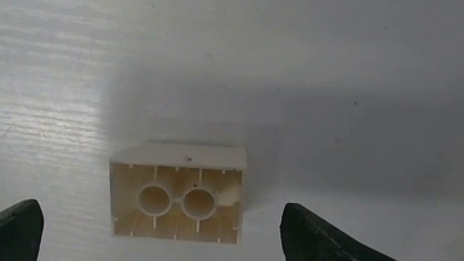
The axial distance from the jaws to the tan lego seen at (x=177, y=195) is 15 mm.
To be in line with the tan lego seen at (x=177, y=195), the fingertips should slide 5 mm right.
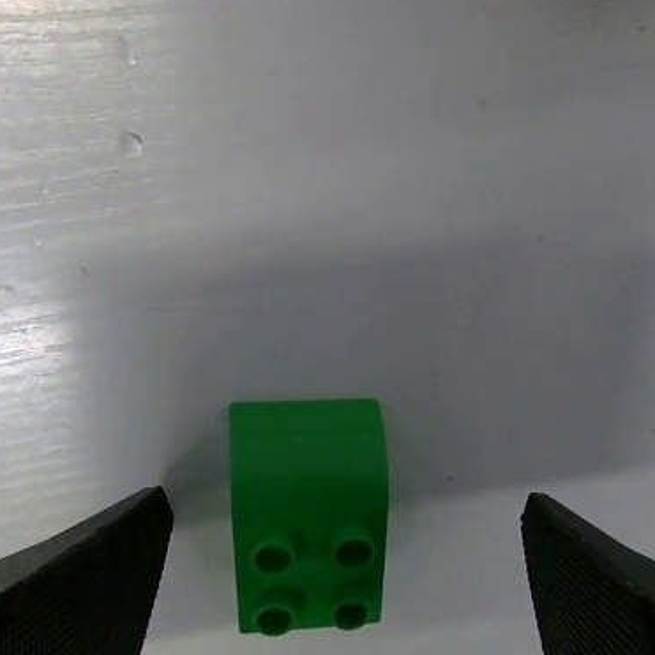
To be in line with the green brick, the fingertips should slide 6 mm left.
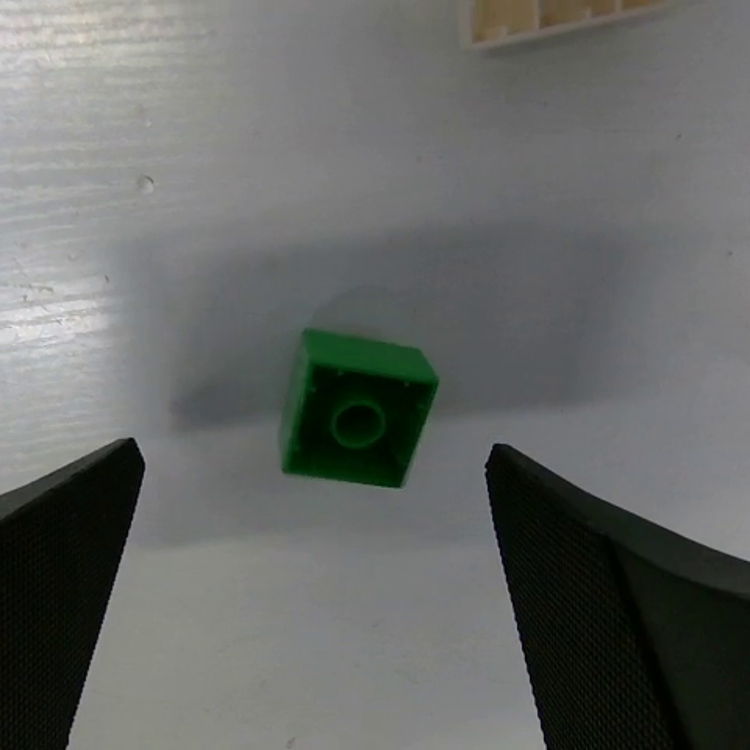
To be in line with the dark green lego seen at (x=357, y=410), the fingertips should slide 11 mm right.
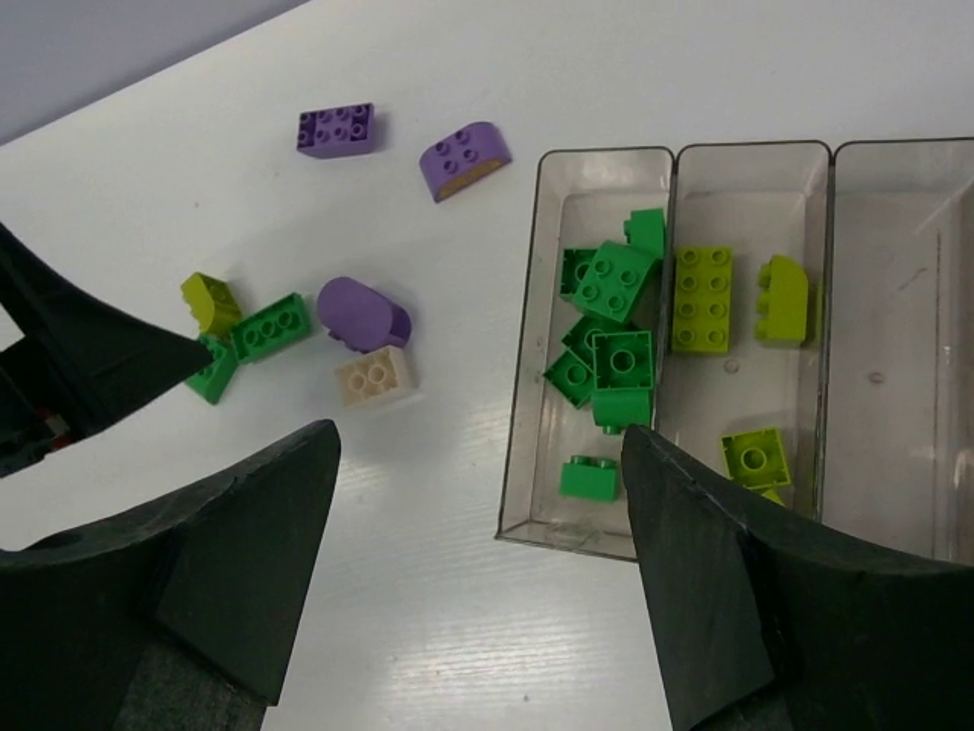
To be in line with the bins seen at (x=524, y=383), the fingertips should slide 19 mm right.
